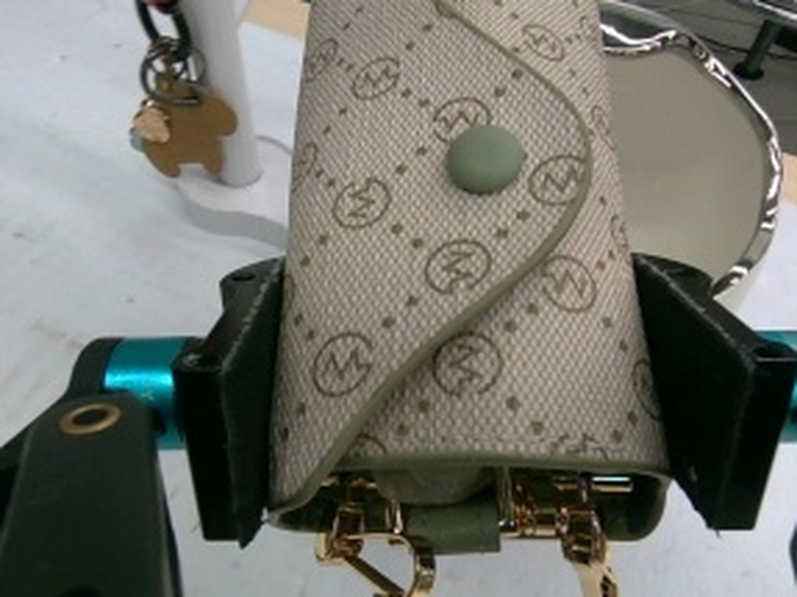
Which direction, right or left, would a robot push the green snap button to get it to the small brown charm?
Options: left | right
left
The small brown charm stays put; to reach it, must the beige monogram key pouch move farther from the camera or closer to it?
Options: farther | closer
farther
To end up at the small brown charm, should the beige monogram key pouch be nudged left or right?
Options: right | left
left
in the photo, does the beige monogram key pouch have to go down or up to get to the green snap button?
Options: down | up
up
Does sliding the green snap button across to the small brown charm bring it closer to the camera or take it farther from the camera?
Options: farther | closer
farther
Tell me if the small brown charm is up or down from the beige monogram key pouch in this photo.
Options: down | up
up
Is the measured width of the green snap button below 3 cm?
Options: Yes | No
Yes
